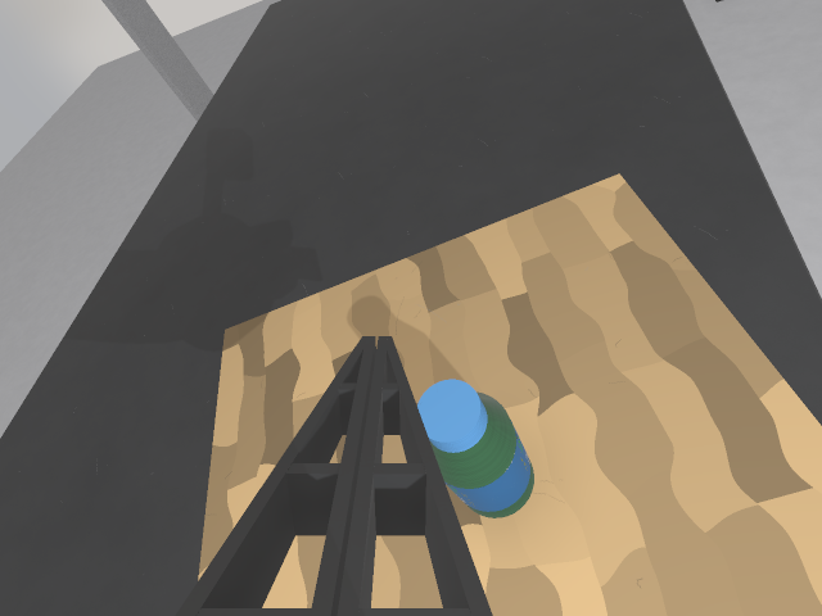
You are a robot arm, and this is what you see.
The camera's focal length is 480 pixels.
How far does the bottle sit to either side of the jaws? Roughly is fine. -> 39 mm right.
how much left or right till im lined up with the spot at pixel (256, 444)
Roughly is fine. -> Should be 108 mm left.
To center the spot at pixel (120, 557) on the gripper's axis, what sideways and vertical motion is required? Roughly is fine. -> Shift it 201 mm left and 240 mm down.
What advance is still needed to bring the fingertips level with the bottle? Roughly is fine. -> It's 48 mm.
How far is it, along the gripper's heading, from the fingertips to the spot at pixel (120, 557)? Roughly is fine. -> It's 115 mm.
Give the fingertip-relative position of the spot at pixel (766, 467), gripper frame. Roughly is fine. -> You'd move 189 mm right, 106 mm down and 65 mm forward.
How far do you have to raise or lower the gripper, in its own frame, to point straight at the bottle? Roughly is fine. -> Go 78 mm down.
